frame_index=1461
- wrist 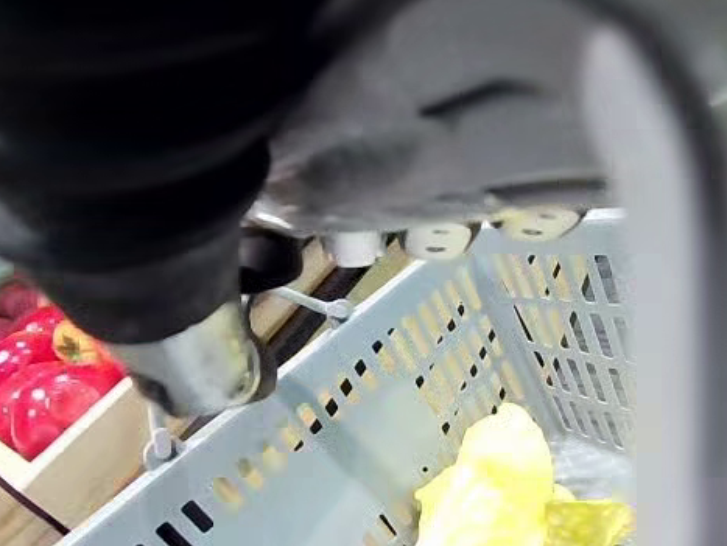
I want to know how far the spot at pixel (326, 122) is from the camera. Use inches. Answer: 2.7
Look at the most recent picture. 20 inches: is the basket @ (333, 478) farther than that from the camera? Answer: no
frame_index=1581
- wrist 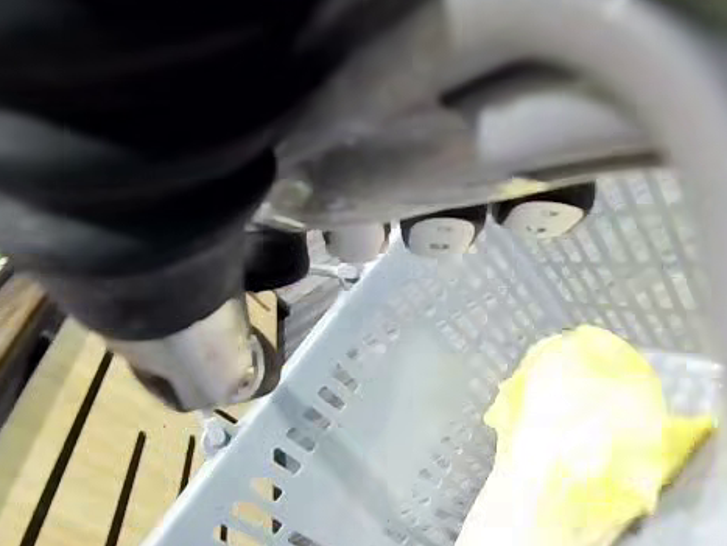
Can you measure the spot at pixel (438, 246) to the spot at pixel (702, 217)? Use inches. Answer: 2.8
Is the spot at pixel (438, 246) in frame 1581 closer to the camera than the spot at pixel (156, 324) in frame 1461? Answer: no
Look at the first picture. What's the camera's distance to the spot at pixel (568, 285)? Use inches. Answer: 10.4
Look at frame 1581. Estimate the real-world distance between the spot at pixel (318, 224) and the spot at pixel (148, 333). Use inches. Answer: 1.5
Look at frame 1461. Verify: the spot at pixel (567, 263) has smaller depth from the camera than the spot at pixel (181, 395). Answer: no
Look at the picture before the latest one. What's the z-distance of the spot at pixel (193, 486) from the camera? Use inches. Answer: 8.1
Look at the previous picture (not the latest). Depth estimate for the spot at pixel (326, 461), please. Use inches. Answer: 9.4
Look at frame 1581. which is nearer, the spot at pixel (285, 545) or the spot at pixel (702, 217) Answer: spot at pixel (702, 217)
